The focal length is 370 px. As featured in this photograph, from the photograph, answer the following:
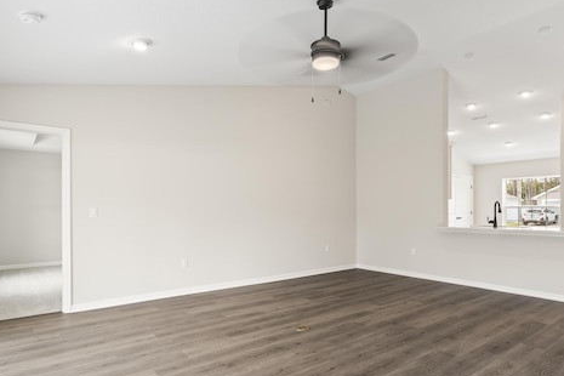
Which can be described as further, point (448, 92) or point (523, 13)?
point (448, 92)

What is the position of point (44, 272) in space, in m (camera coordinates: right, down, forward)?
(-4.63, 1.66, 7.27)

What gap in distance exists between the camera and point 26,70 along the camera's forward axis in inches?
154

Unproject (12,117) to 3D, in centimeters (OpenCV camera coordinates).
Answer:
(-294, -76, 421)

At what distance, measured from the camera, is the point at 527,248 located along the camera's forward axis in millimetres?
4892

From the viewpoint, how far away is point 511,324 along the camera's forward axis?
12.0 ft

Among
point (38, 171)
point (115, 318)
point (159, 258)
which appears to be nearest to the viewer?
point (115, 318)

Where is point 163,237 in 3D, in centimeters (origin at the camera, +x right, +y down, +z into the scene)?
(-160, 67, 502)

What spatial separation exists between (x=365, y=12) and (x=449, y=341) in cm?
318

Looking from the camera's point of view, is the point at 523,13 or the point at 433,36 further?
the point at 433,36

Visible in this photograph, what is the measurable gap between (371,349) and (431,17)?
3378 mm

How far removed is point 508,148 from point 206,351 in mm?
9304

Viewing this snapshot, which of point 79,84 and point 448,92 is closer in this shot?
point 79,84

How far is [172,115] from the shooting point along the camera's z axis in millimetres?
5201

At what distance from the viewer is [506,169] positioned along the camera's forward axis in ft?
35.5

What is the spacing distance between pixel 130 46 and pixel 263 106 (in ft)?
8.70

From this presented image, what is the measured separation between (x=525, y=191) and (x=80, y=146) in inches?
436

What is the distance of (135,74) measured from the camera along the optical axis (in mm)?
4494

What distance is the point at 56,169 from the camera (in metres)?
8.49

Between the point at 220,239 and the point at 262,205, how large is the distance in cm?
91

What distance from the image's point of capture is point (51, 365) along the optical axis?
2.89m

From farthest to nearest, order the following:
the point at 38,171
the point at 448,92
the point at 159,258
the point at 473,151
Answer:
the point at 473,151, the point at 38,171, the point at 448,92, the point at 159,258

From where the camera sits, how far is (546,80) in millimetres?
5512
